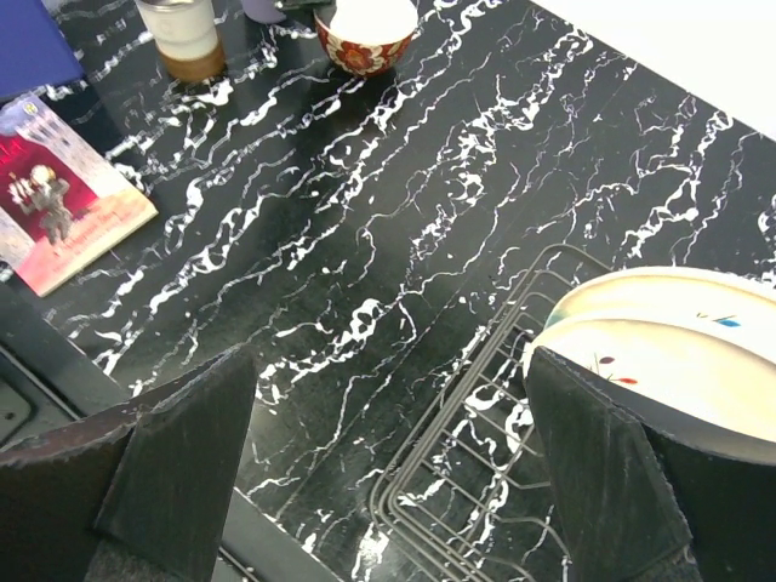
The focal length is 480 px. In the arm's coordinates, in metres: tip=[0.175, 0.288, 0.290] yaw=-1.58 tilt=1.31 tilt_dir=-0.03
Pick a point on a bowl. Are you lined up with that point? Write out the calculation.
Bowl: at (365, 47)
Going straight down, the gripper lands at: (368, 460)
Offset right in the picture ≈ -0.010 m
Offset up in the picture ≈ 0.401 m
Picture right, in the arm's axes = (cos(yaw), sin(yaw)) = (cos(-1.58), sin(-1.58)) = (-0.009, -1.000)
Picture up, in the arm's axes = (-sin(yaw), cos(yaw)) = (1.000, -0.009)
Move = offset right * picture right + offset up * picture up = -0.010 * (-0.009, -1.000) + 0.401 * (1.000, -0.009) = (0.401, 0.006) m
Target = tip + move = (0.175, 0.288) + (0.401, 0.006) = (0.576, 0.294) m
Length of the move = sqrt(0.401^2 + 0.006^2) = 0.401 m
Lined up (within 0.02 m)? 0.401 >= 0.02, so no
